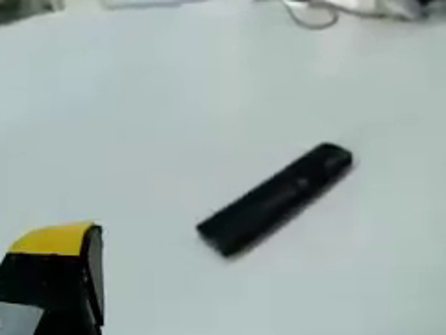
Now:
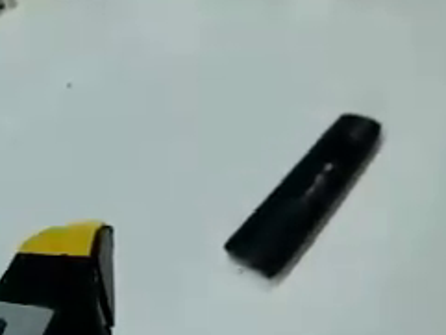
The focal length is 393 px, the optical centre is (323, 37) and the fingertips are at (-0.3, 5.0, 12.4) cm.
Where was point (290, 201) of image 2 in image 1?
[258, 203]
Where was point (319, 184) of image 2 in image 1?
[288, 194]
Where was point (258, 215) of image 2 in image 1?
[230, 208]
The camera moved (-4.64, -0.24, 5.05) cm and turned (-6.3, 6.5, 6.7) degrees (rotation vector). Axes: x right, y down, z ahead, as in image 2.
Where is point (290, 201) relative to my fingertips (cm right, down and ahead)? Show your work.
Same point in image 1: (258, 203)
Lens distortion: significant, but it mostly cancels in the depth
With the camera's turn undone = (258, 203) rotated by (6.3, -6.5, -6.7) degrees = (232, 166)
Disparity in x = 232 - 290 = -58 px
Pixels from centre = 232 - 323 = -91 px
Depth = (focal length * move right - pixels from centre * move ahead) / disparity = (393 * (-4.64) - (-91) * 5.05) / (-58) = (-1823.52 - (-459.55)) / (-58) = -1363.97 / (-58) = 23.5 cm
Right of the camera ≈ -2.1 cm
Down from the camera ≈ 10.4 cm
From the fingertips = (right, down, depth) - fingertips = (-2.1, 10.4, 23.5) - (-0.3, 5.0, 12.4) = (-1.8, 5.4, 11.1) cm
Would the fingertips close on that exact spot? no
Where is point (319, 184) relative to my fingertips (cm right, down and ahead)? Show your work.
Same point in image 1: (288, 194)
Lens distortion: significant, but it mostly cancels in the depth
With the camera's turn undone = (288, 194) rotated by (6.3, -6.5, -6.7) degrees = (260, 153)
Disparity in x = 260 - 319 = -59 px
Pixels from centre = 260 - 323 = -63 px
Depth = (focal length * move right - pixels from centre * move ahead) / disparity = (393 * (-4.64) - (-63) * 5.05) / (-59) = (-1823.52 - (-318.15)) / (-59) = -1505.37 / (-59) = 25.5 cm
Right of the camera ≈ -0.3 cm
Down from the camera ≈ 10.0 cm
From the fingertips = (right, down, depth) - fingertips = (-0.3, 10.0, 25.5) - (-0.3, 5.0, 12.4) = (0.0, 5.0, 13.1) cm
Would the fingertips close on that exact spot? no
